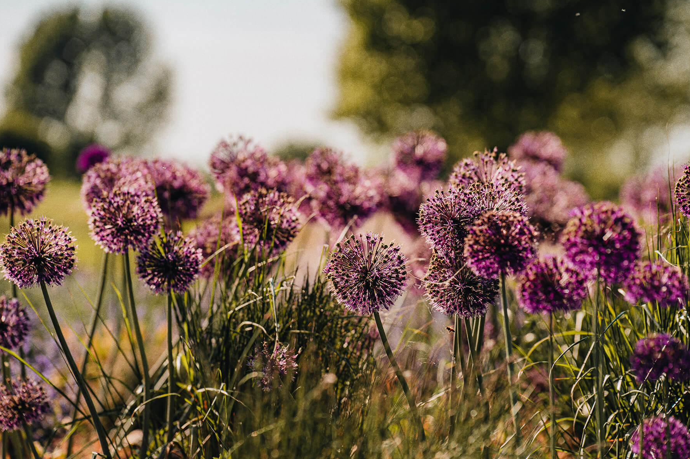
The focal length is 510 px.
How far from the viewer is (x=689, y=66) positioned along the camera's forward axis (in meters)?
22.1

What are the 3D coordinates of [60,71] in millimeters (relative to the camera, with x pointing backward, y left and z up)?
(-38157, 21232, 11820)

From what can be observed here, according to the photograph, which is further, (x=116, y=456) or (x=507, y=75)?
(x=507, y=75)

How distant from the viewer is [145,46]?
1524 inches

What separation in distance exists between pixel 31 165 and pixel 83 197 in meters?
0.37

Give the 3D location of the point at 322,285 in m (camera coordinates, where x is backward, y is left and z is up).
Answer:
(-2.15, 0.10, -0.24)

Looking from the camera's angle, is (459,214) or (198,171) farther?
(198,171)

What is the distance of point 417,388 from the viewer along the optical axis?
1.85 m

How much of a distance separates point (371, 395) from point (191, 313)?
799 mm

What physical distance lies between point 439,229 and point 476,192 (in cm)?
18

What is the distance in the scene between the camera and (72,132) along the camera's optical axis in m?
37.4

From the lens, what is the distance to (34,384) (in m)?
2.22

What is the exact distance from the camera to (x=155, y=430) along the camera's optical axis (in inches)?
96.5

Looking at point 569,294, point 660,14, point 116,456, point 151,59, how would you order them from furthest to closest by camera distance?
point 151,59 > point 660,14 > point 116,456 > point 569,294

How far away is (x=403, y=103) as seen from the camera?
1933cm

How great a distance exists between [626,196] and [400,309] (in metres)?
3.56

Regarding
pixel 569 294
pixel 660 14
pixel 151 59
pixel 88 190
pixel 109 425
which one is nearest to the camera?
pixel 569 294

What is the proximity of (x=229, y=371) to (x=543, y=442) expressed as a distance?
5.59ft

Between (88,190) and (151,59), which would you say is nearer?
(88,190)

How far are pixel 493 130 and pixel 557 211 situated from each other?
15980 millimetres

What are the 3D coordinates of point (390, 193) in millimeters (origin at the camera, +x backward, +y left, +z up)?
(-3451, -314, 243)

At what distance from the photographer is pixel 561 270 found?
1720 millimetres

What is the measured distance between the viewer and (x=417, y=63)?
60.1 feet
